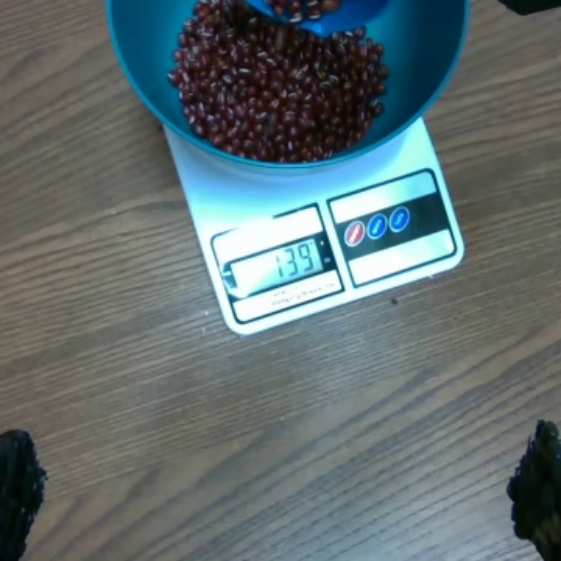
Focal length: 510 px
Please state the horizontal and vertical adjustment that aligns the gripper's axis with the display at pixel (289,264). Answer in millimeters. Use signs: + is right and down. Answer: [1, 51]
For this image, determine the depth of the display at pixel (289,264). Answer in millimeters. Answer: 303
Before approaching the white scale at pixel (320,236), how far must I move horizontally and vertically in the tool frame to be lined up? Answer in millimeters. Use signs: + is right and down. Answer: [19, 36]
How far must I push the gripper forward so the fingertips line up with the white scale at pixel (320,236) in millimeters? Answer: 214
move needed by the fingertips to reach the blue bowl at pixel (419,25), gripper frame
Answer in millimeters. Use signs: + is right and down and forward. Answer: [72, -77, 236]
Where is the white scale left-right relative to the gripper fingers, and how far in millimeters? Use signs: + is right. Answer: 19
